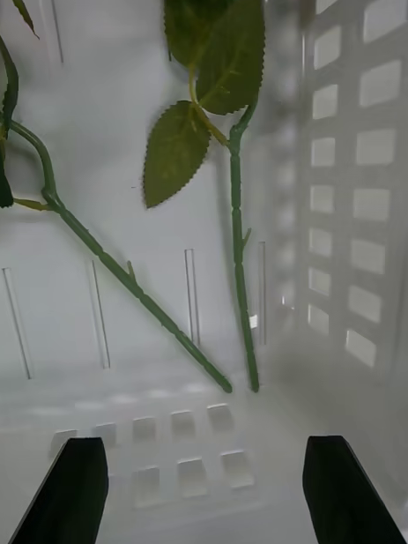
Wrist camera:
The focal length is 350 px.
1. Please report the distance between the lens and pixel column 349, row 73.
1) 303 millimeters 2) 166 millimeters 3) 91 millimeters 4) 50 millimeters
2) 166 millimeters
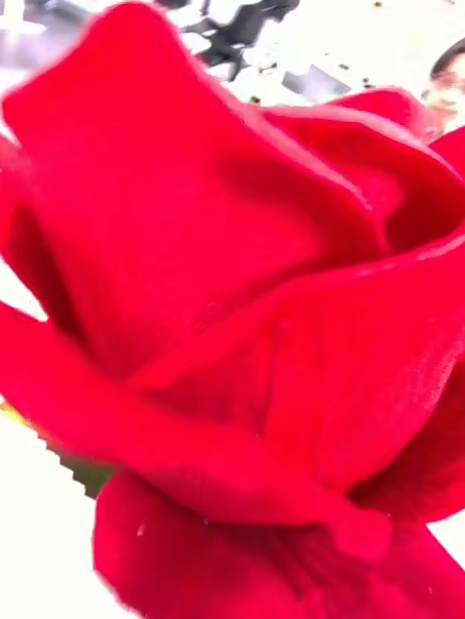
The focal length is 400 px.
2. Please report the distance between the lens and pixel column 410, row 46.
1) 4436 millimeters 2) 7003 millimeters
1) 4436 millimeters
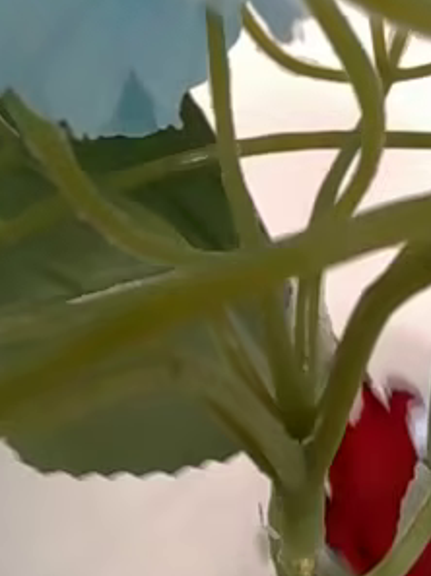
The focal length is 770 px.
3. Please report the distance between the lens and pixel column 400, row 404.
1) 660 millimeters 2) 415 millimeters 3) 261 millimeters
3) 261 millimeters
